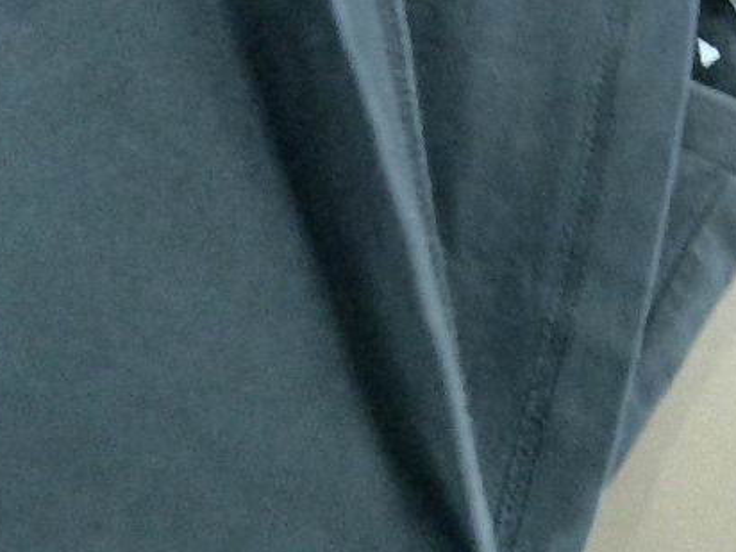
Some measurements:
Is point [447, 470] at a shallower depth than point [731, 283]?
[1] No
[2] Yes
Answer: [2] Yes
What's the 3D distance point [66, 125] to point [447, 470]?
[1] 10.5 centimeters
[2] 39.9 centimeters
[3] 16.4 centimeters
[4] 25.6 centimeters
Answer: [1] 10.5 centimeters
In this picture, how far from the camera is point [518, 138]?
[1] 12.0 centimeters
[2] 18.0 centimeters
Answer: [2] 18.0 centimeters
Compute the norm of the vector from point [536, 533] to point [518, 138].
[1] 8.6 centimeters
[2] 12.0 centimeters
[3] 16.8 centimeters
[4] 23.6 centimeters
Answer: [1] 8.6 centimeters
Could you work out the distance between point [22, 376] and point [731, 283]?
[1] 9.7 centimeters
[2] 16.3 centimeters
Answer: [2] 16.3 centimeters
